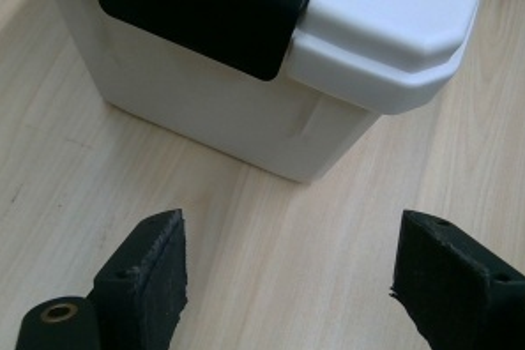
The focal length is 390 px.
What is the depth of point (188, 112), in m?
0.214
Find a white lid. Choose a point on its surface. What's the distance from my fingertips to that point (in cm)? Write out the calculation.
Where the fingertips would meet: at (290, 237), depth ≈ 11.4 cm
White lid: at (375, 50), depth ≈ 12.0 cm
Forward = object depth - fingertip depth = 12.0 - 11.4 = 0.6 cm
Right of the fingertips ≈ 2.7 cm
Down from the fingertips ≈ -5.8 cm
Straight-line distance = √(forward² + right² + down²) = √(0.6² + 2.7² + (-5.8)²) = 6.4 cm
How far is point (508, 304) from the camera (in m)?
0.070
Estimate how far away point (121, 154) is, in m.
0.245
